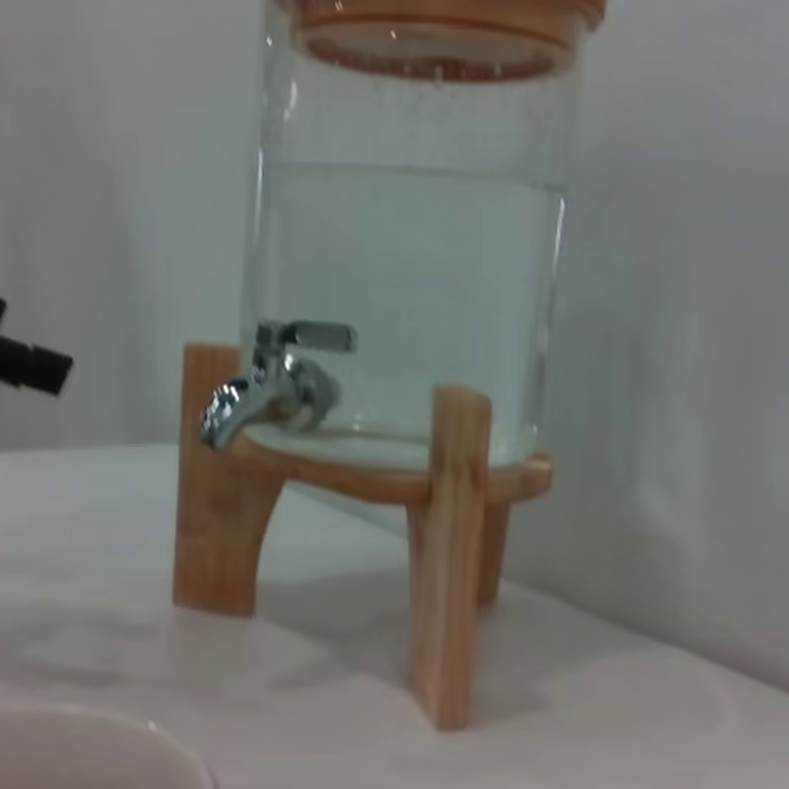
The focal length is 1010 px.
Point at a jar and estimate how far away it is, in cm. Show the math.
Position in the image: (416, 132)
Endpoints: (254, 206), (559, 242)
Apparent size = sqrt((559 - 254)^2 + (242 - 206)^2) = 307 px
Actual size ≈ 13.5 cm
Distance from the camera = focal length * actual size / apparent size = 1010 * 13.5 / 307 = 44.4 cm
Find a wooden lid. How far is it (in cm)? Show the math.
Position in the image: (422, 40)
Endpoints: (297, 40), (579, 40)
Apparent size = 579 - 297 = 282 px
Actual size ≈ 11.8 cm
Distance from the camera = focal length * actual size / apparent size = 1010 * 11.8 / 282 = 42.3 cm
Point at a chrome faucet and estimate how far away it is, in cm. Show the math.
Position in the image: (286, 391)
Endpoints: (251, 368), (324, 417)
Apparent size = sqrt((324 - 251)^2 + (417 - 368)^2) = 88 px
Actual size ≈ 3.8 cm
Distance from the camera = focal length * actual size / apparent size = 1010 * 3.8 / 88 = 43.6 cm
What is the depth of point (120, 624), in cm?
53.0
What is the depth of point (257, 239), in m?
0.442
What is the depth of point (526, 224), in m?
0.429
